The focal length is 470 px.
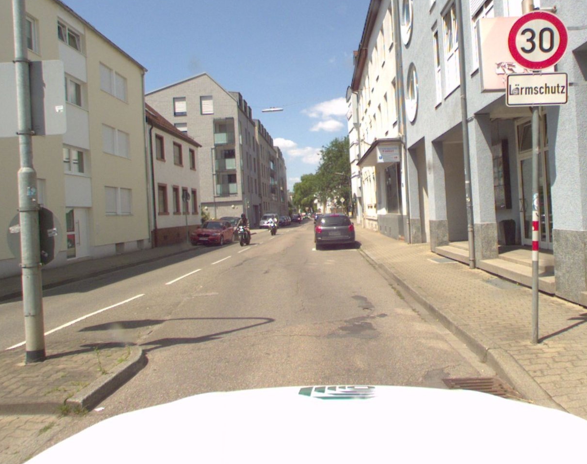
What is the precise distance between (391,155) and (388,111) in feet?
11.3

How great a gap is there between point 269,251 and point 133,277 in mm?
7130

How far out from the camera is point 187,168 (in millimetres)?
33094

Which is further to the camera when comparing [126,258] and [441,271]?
[126,258]

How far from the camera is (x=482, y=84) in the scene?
6.27m

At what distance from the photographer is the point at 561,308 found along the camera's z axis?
6067 mm

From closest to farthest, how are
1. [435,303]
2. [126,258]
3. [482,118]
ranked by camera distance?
[435,303] < [482,118] < [126,258]

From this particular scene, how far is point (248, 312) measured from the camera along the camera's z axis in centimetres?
756

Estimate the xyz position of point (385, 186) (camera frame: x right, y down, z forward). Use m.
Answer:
(4.93, -2.37, 24.12)

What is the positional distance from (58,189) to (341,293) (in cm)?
1314

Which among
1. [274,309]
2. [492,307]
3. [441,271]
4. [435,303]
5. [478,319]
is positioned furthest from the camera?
[441,271]

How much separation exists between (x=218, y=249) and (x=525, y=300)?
19.7 m

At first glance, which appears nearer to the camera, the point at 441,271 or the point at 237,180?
the point at 441,271

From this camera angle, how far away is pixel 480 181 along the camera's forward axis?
32.4ft

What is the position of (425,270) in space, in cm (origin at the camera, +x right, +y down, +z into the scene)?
(312, 88, 1077)

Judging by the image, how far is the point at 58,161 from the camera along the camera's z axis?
17.9 m

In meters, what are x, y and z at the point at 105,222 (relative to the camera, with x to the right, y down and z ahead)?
(-8.11, -0.47, 21.29)

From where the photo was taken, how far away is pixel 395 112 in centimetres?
1999

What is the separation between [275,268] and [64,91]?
937 centimetres

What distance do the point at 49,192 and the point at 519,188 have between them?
15403 mm

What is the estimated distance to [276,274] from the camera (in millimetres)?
12328

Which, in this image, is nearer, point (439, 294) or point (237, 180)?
point (439, 294)

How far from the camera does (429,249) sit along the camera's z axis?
51.2ft
